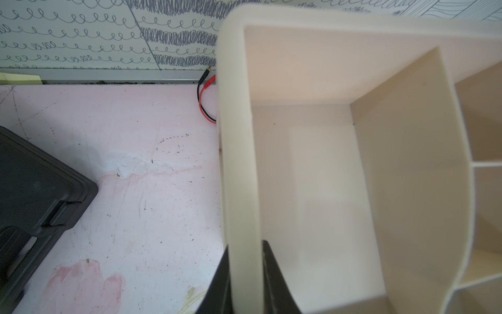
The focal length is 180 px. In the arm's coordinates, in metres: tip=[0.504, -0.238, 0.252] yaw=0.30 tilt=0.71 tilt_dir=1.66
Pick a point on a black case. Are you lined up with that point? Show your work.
Black case: at (47, 194)
Spot straight below the gripper: (248, 252)
Offset right in the picture ~ -0.230 m
Offset up in the picture ~ 0.031 m
Picture right, in the arm's axes = (cos(yaw), sin(yaw)) = (cos(0.30), sin(0.30)) = (0.955, 0.296)
Picture up, in the arm's axes = (-sin(yaw), cos(yaw)) = (-0.296, 0.955)
Move = offset right * picture right + offset up * picture up = -0.230 * (0.955, 0.296) + 0.031 * (-0.296, 0.955) = (-0.229, -0.038) m
New position = tip + move = (0.504, -0.238) + (-0.229, -0.038) = (0.275, -0.276) m
Length of the move = sqrt((-0.229)**2 + (-0.038)**2) = 0.232 m
Lined up (within 0.02 m)? 0.232 >= 0.02, so no
